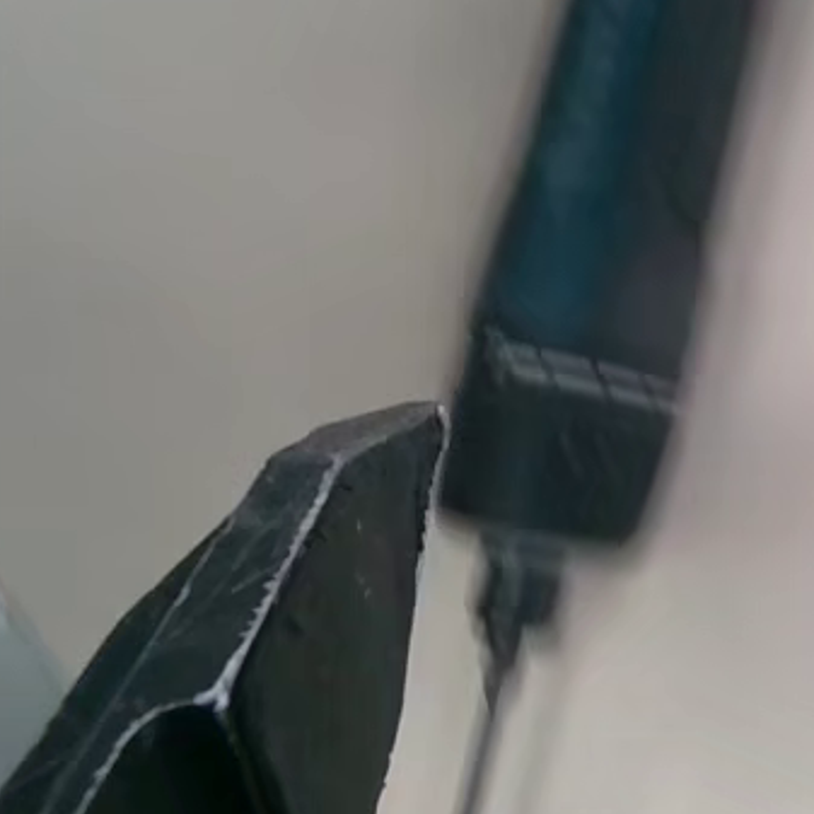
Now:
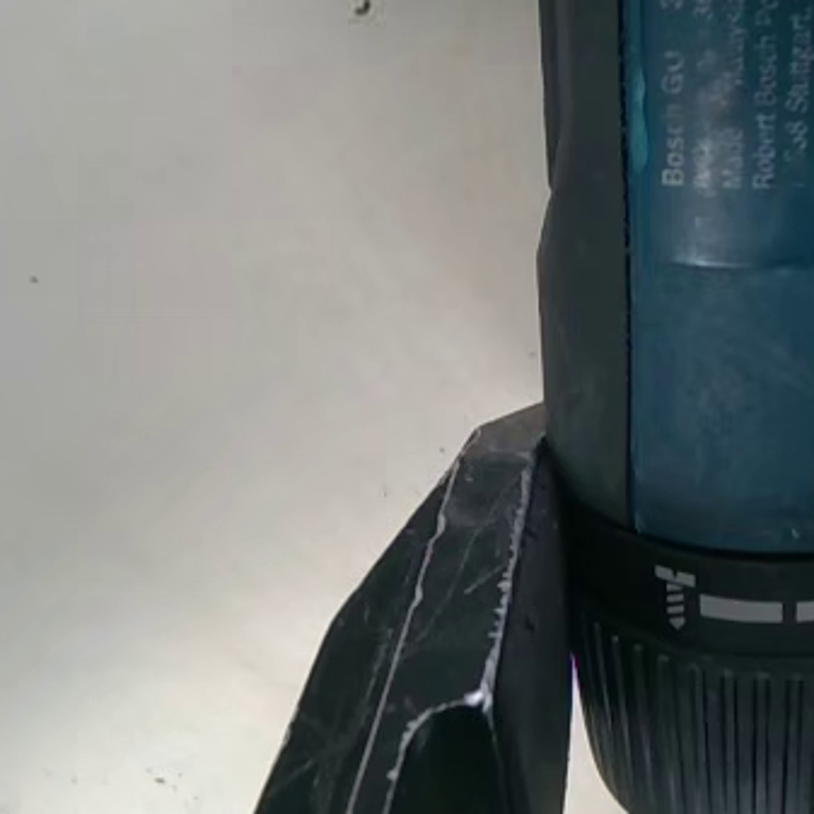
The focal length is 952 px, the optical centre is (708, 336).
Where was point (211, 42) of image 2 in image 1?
[429, 167]
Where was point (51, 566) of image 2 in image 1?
[212, 503]
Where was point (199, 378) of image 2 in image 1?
[364, 365]
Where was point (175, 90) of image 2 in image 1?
[400, 191]
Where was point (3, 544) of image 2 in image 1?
[181, 485]
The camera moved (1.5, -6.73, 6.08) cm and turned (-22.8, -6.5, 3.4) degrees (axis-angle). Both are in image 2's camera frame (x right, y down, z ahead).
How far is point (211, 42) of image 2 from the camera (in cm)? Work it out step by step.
Match in image 1: (429, 167)
Lens distortion: too large to triangulate
Estimated depth: about 9.9 cm
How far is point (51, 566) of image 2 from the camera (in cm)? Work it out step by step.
Match in image 1: (212, 503)
Lens distortion: too large to triangulate
Estimated depth: about 12.5 cm
